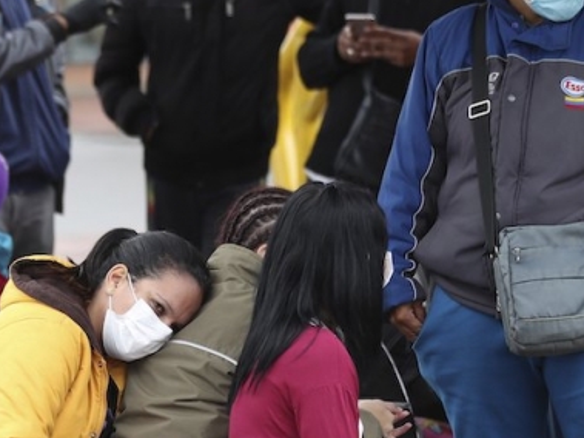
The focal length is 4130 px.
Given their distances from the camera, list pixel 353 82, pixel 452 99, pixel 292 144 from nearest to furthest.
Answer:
pixel 452 99
pixel 353 82
pixel 292 144

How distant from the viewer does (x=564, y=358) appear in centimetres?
1013

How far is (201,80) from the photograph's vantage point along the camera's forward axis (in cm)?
1460

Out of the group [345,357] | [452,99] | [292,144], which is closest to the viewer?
[345,357]

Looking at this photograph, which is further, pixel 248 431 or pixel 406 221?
pixel 406 221

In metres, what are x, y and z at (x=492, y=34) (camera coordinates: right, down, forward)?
(0.50, -0.46, 10.43)

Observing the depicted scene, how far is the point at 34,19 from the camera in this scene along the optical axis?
48.2ft

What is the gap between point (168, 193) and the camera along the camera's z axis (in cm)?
1502

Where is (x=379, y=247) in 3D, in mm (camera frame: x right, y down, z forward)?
(190, 62, 8959)

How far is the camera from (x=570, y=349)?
9819 mm

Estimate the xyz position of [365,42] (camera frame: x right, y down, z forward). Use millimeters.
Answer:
(232, -553, 12968)

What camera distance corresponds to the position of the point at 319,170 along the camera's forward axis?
45.8 feet

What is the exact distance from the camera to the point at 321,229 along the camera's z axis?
8.82 metres

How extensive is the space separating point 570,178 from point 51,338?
1756mm

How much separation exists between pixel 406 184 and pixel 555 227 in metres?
0.84

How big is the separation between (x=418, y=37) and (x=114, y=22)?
2175mm

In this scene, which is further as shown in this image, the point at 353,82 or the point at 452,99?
the point at 353,82

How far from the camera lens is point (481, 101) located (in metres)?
10.3

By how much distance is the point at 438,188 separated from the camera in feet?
35.0

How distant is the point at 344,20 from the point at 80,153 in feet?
112

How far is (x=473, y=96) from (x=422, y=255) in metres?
0.45

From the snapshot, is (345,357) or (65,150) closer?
(345,357)

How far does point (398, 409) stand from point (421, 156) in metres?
0.90
